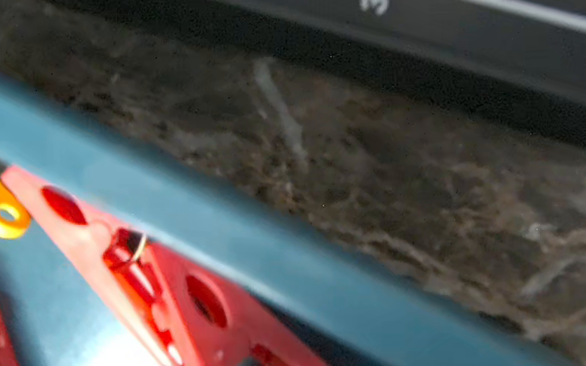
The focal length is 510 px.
Question: How far is the red clothespin at [218, 333] away from pixel [50, 299]?
Answer: ~4.4cm

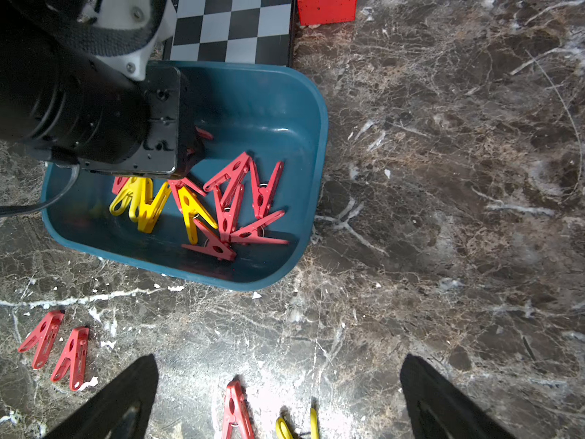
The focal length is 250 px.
Question: How far is pixel [545, 68] away from the clothespins at [230, 197]?
Answer: ~30.5cm

